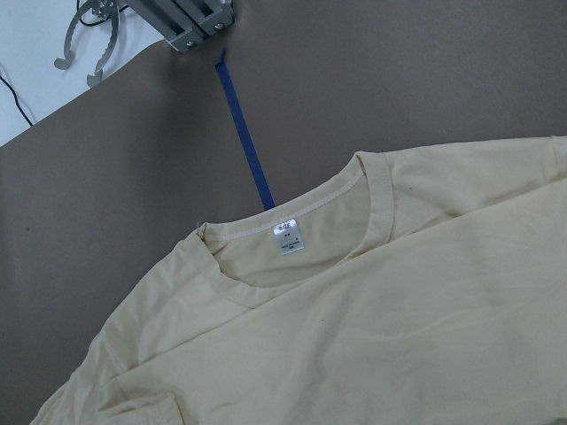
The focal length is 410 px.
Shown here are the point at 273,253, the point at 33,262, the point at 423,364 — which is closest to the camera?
the point at 423,364

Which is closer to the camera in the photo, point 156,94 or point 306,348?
point 306,348

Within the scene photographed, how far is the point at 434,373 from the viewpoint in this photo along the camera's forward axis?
0.29m

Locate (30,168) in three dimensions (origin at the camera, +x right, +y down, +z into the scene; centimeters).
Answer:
(-29.2, -4.9, 47.0)

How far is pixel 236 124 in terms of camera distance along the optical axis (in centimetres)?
37.9

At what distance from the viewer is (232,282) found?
35.5cm

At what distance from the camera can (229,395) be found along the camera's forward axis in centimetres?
33.9

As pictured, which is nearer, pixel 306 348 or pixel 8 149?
pixel 306 348

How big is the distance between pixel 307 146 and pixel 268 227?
0.08 meters

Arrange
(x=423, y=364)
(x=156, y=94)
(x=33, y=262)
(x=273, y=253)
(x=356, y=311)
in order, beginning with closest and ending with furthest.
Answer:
(x=423, y=364)
(x=356, y=311)
(x=273, y=253)
(x=156, y=94)
(x=33, y=262)

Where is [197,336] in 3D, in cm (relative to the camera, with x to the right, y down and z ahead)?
(-7.7, 11.1, 36.2)

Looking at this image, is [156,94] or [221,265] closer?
[221,265]

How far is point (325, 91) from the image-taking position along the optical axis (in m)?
0.35

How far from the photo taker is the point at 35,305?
0.44 meters

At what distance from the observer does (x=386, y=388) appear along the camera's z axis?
0.967 feet

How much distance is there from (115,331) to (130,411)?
0.234 feet

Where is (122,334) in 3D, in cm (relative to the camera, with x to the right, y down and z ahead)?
(-15.1, 11.5, 38.2)

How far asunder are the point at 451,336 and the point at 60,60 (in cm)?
64.7

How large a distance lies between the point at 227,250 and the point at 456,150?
0.671 feet

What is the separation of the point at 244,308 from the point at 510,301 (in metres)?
0.20

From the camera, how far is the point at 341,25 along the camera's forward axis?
0.36 meters

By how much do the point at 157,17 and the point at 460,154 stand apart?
0.909 feet

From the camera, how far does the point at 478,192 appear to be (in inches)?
11.63
